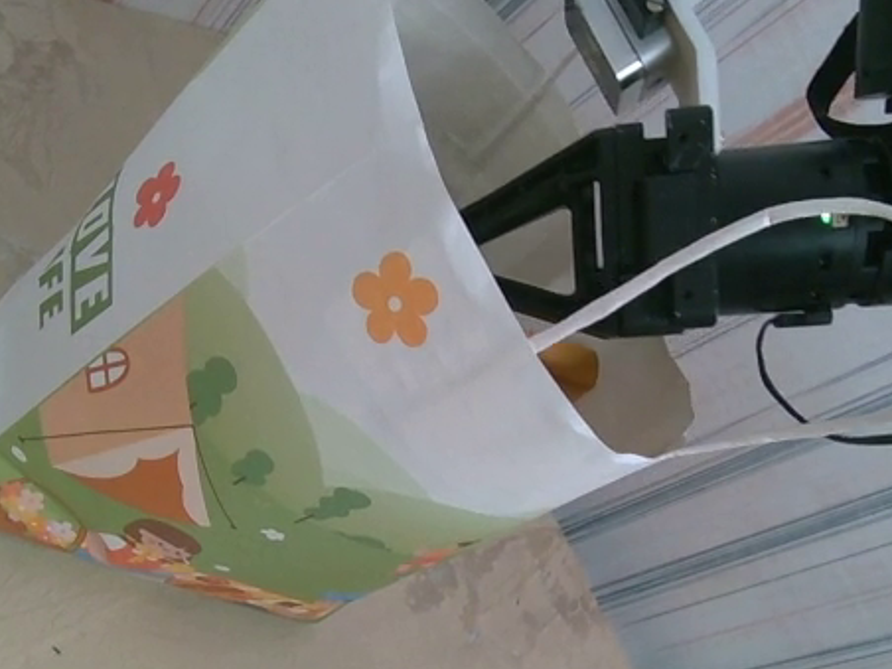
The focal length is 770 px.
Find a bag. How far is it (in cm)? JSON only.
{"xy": [267, 393], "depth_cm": 23.8}
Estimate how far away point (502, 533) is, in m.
0.275
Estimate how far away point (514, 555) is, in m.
0.624
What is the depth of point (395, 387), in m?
0.226
